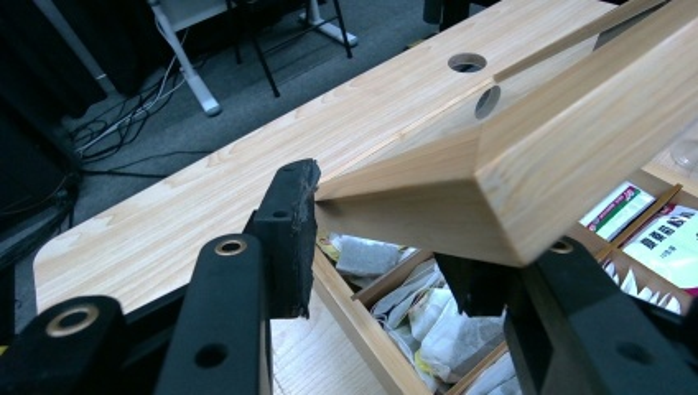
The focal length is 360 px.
proximity winner the surface at (x=344, y=69) vs the surface at (x=644, y=250):
surface at (x=644, y=250)
the surface at (x=282, y=25) distance from viewpoint (metres):
2.120
further back: the raised lid at (x=527, y=165) or the surface at (x=111, y=53):
surface at (x=111, y=53)
